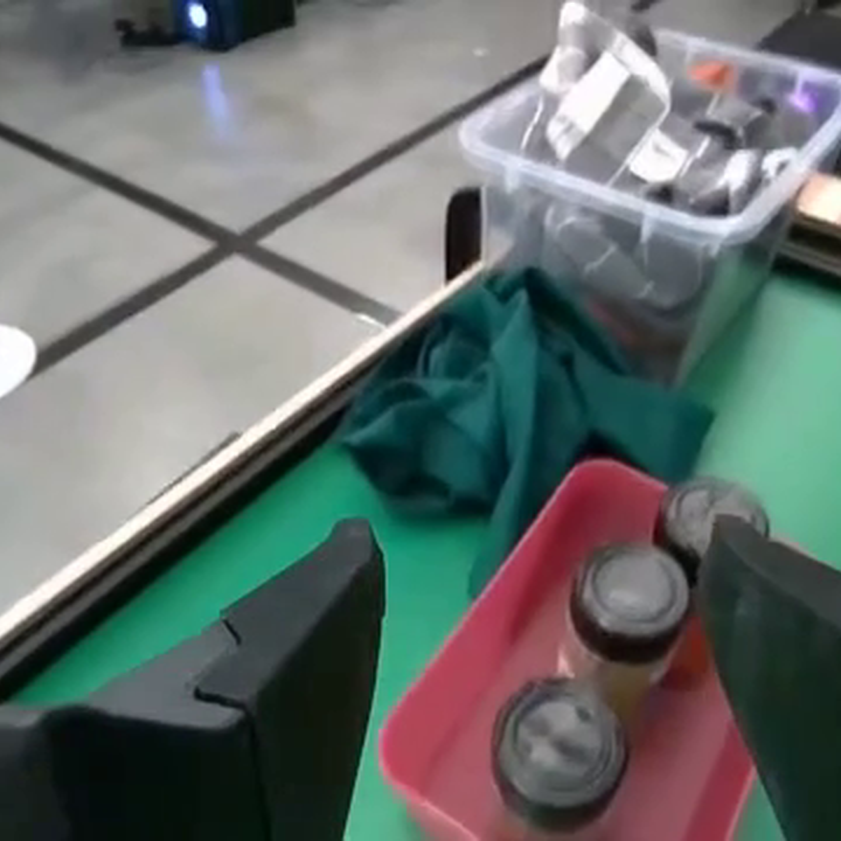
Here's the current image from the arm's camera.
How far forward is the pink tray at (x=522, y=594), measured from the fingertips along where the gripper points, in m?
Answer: 0.220 metres
